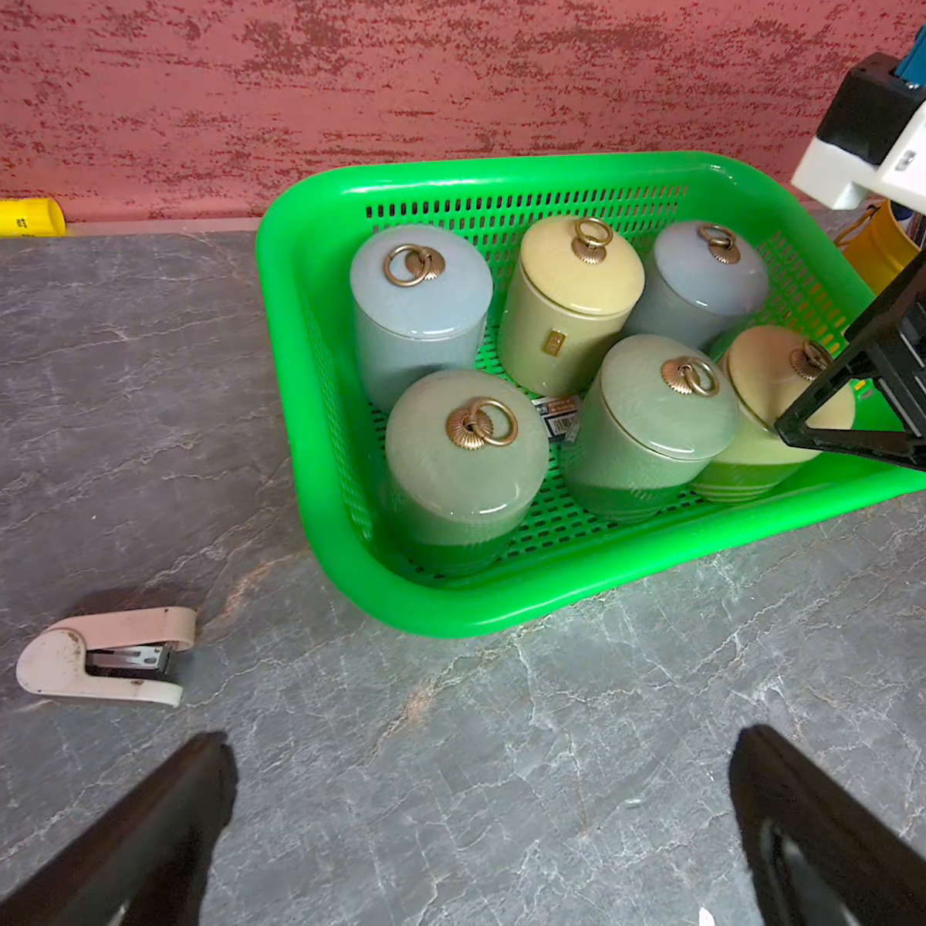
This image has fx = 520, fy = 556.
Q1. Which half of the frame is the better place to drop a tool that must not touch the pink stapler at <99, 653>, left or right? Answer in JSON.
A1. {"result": "right"}

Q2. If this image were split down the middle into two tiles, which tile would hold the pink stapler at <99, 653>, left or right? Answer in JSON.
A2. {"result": "left"}

